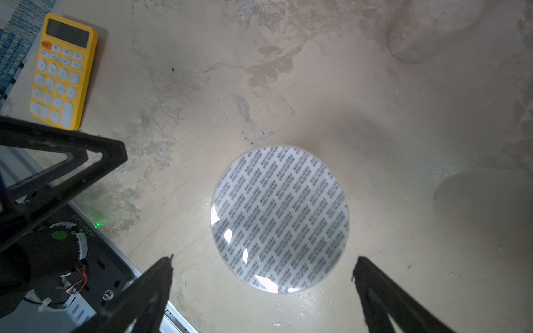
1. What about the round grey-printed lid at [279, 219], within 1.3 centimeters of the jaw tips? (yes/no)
no
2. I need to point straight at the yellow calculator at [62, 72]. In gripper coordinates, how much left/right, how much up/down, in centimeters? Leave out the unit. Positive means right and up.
-28.7, 7.9
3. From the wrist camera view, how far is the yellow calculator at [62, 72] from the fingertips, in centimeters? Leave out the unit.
37.3
